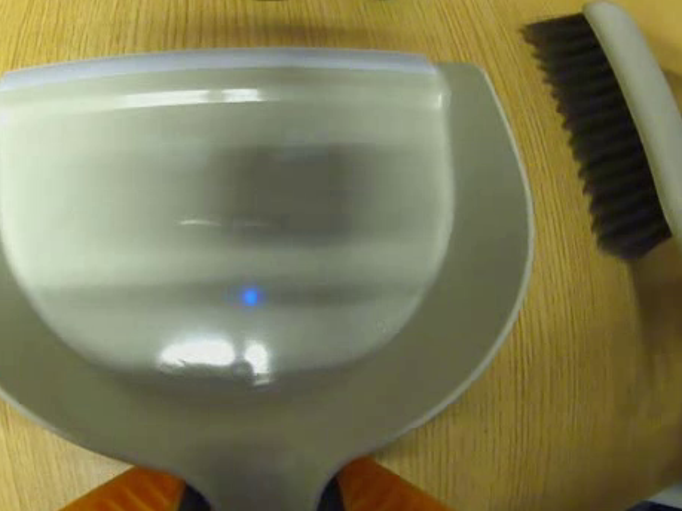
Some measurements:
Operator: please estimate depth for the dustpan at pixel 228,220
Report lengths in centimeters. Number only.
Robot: 13.7
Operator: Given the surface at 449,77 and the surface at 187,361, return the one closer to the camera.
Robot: surface at 187,361
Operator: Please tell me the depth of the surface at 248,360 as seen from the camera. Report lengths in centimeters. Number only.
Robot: 13.5
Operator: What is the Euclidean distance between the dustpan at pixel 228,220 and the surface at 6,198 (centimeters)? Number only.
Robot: 7.2
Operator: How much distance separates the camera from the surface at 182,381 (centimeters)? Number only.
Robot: 12.8
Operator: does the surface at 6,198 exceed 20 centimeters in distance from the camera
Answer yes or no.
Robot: no
